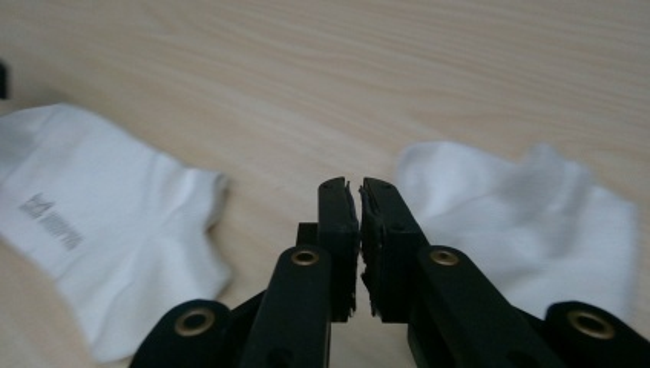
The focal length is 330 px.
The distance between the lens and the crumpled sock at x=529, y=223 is 0.131 metres.
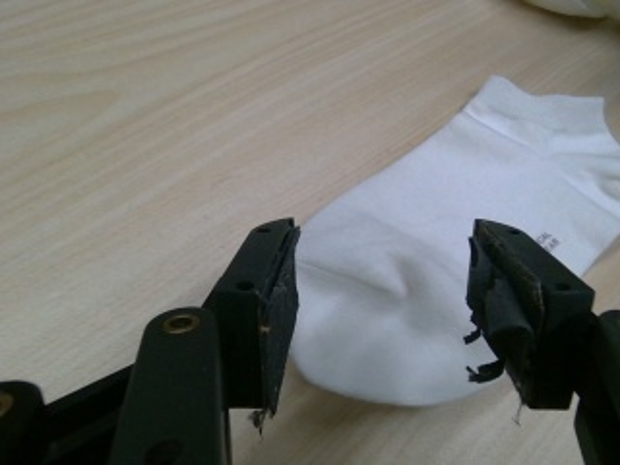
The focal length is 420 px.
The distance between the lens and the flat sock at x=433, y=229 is 0.154 metres.
